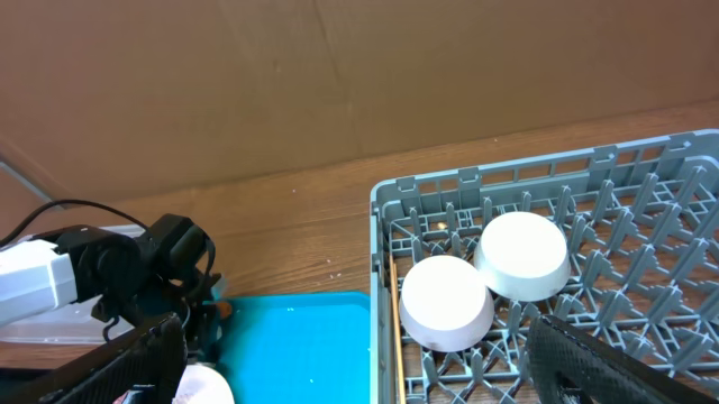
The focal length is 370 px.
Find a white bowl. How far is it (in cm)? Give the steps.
Pixel: (445, 302)
Edge pixels: (447, 256), (447, 351)
Size in the image = 351 - 256 = 95 px
Real size: about 11.1 cm
Depth = focal length * real size / size in the image = 370 * 11.1 / 95 = 43.2 cm
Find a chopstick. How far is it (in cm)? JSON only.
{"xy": [393, 267], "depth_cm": 55.7}
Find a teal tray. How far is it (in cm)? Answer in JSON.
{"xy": [293, 343], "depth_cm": 53.6}
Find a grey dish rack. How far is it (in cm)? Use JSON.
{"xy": [625, 194], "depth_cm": 54.9}
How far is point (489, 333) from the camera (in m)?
0.459
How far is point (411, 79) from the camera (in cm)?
64.5
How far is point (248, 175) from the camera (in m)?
0.839
